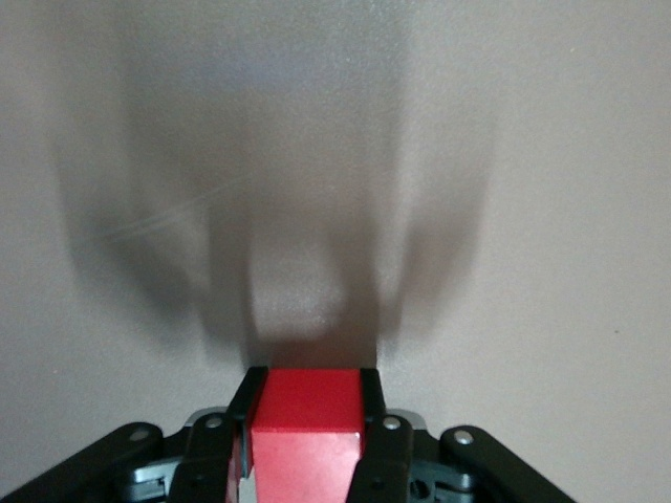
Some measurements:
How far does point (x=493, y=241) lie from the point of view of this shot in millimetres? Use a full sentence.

Point (x=493, y=241) has a depth from the camera of 148 mm.

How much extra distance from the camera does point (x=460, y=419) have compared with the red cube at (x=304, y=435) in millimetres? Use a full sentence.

How much farther point (x=460, y=419) is than the red cube at (x=304, y=435) from the camera: 58 mm.

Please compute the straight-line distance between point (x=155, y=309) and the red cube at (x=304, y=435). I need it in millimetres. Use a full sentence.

The estimated distance from the red cube at (x=304, y=435) to point (x=155, y=309) is 76 mm.

